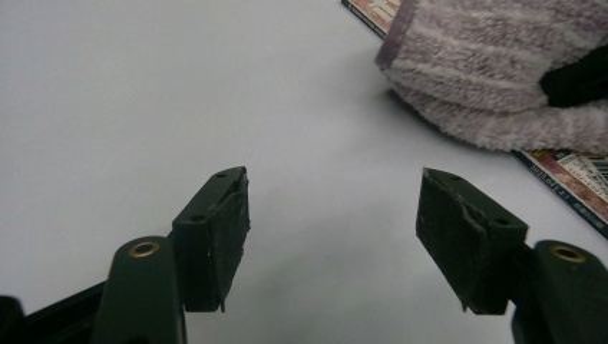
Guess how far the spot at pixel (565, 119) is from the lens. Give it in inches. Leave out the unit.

5.8

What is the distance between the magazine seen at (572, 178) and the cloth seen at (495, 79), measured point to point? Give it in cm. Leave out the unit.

6.3

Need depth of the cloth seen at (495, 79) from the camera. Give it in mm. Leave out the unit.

141

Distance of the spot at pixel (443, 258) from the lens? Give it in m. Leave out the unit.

0.085

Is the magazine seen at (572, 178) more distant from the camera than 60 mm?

yes

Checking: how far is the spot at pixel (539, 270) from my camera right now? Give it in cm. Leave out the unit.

6.0

